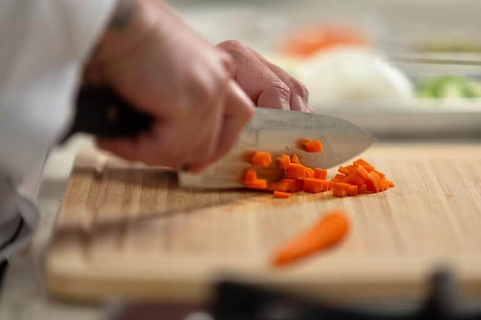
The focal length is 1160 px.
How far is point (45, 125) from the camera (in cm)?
90.7
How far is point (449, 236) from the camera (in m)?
1.007
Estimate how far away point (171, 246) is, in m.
0.971
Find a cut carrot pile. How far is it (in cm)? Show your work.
Location: (317, 177)
Edges: (246, 172), (394, 184)
Size in pixels = √((394 − 246)² + (184 − 172)²) = 148 px
True size ≈ 14.2 cm
Distance = focal length × true size / size in pixels = 1160 × 14.2 / 148 = 111.3 cm
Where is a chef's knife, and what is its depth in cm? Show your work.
Location: (251, 140)
Edges: (73, 123), (369, 145)
Size in pixels = √((369 − 73)² + (145 − 123)²) = 297 px
True size ≈ 28.1 cm
Distance = focal length × true size / size in pixels = 1160 × 28.1 / 297 = 109.8 cm
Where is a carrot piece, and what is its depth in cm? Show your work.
Location: (314, 239)
Edges: (273, 264), (348, 219)
Size in pixels = √((348 − 273)² + (264 − 219)²) = 87 px
True size ≈ 7.3 cm
Distance = focal length × true size / size in pixels = 1160 × 7.3 / 87 = 97.3 cm
